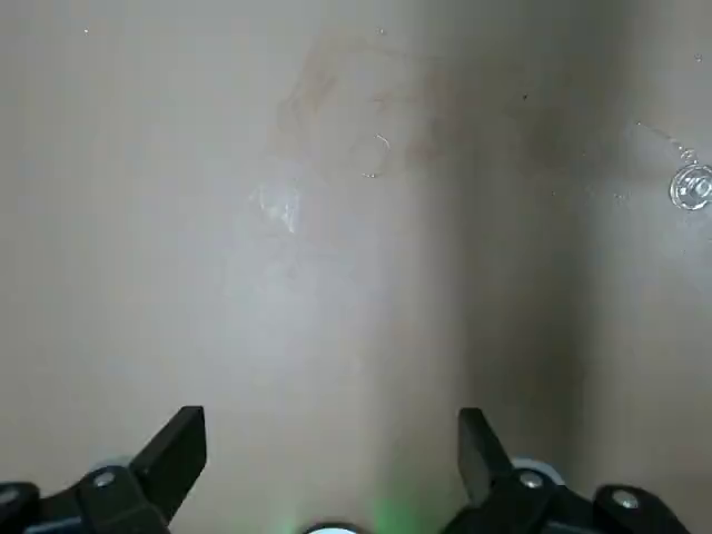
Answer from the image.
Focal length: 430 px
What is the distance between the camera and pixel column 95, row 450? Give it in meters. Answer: 0.675 meters
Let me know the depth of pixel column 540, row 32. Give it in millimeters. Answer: 514 millimeters
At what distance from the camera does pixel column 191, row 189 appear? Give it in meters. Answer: 0.569 meters
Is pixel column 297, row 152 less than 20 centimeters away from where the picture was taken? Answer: no
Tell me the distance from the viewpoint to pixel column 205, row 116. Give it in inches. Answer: 21.5 inches
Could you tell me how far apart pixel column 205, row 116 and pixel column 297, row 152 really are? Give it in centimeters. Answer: 12.5 centimeters
